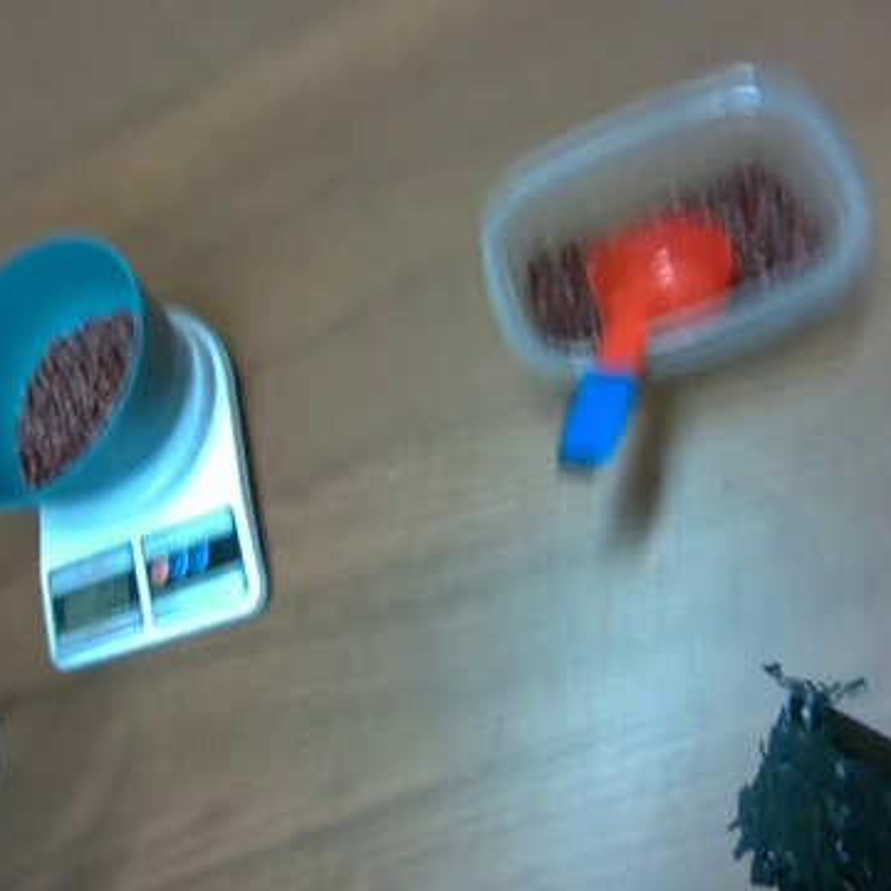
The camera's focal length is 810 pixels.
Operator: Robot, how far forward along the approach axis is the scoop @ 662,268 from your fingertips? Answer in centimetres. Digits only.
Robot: 29.6
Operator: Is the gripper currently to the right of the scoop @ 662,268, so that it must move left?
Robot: no
